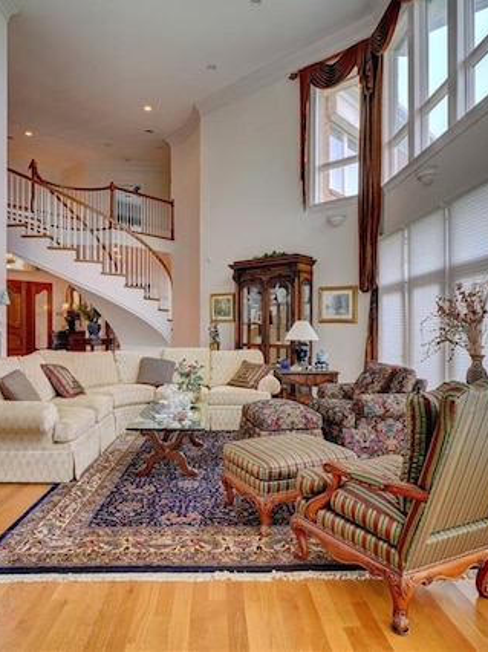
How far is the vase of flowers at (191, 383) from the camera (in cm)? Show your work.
Endpoints: (195, 361), (195, 402)
Physical span: about 40.8 cm
Apparent span = 402 - 361 = 41 px
Focal length: about 430 px
Depth = focal length * physical span / apparent span = 430 * 40.8 / 41 = 427.9 cm
